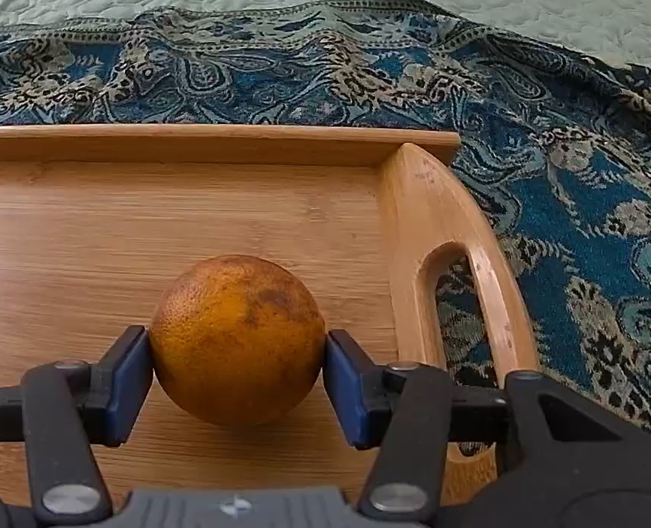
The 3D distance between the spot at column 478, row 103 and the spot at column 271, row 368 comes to 0.24 m.
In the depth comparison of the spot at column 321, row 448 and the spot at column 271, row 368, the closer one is the spot at column 271, row 368.
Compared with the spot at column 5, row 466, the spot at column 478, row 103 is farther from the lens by 0.17 m.
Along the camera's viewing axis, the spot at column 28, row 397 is 0.08 m out.
